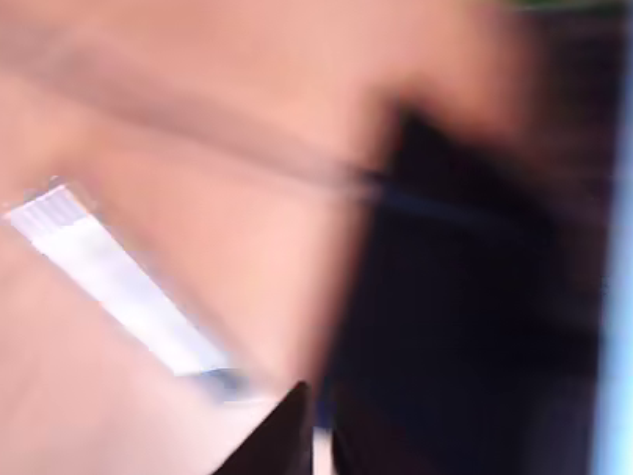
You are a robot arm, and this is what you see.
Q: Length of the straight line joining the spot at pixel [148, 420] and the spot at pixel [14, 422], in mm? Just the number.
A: 51
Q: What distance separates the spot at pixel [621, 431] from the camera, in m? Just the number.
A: 0.242
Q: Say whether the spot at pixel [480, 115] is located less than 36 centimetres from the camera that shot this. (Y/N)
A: N
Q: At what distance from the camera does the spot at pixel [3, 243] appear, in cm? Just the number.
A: 25.0
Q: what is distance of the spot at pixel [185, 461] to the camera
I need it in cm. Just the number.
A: 28.4
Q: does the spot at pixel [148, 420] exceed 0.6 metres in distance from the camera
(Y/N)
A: N
